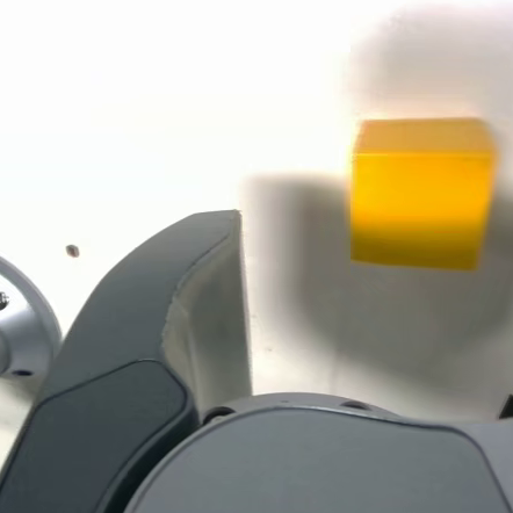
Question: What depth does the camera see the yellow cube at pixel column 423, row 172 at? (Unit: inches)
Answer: approximately 5.2 in

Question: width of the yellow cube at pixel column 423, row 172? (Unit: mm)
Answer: approximately 39 mm

